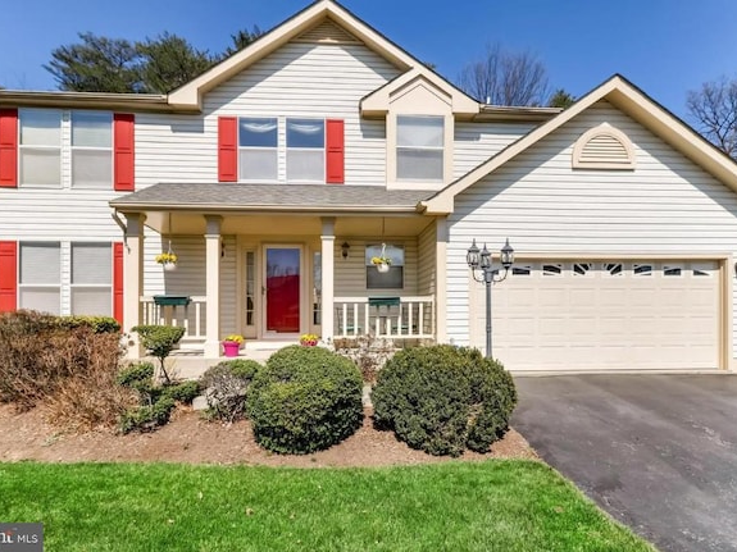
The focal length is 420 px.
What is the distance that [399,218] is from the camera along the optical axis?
8.33 meters

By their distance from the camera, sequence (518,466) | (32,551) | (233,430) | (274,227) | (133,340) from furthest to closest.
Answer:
1. (274,227)
2. (133,340)
3. (233,430)
4. (518,466)
5. (32,551)

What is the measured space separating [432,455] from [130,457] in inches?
134

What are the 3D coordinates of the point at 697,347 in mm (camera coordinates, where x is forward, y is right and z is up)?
(8542, 6634, -1446)

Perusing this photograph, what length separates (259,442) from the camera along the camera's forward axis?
16.2ft

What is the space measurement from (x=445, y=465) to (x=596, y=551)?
5.39 feet

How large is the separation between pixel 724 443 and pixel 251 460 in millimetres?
5534

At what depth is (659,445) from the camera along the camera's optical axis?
4.99 m

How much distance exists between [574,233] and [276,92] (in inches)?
289

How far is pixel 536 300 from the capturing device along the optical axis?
8.40m

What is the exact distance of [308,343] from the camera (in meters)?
7.54

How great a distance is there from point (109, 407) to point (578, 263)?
27.6 feet

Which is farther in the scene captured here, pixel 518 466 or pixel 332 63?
pixel 332 63

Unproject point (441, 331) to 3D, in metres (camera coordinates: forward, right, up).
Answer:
(7.99, 1.38, -1.04)

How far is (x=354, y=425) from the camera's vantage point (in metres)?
5.28

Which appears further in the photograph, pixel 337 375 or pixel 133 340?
pixel 133 340

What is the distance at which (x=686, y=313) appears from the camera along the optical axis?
28.1 ft

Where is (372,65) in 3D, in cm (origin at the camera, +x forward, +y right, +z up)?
(1014, 9, 507)

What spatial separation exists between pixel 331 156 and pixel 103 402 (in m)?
6.82

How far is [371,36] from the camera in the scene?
385 inches

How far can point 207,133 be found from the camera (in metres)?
9.74

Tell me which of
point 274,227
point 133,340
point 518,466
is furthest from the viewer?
point 274,227

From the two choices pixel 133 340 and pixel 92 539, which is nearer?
pixel 92 539
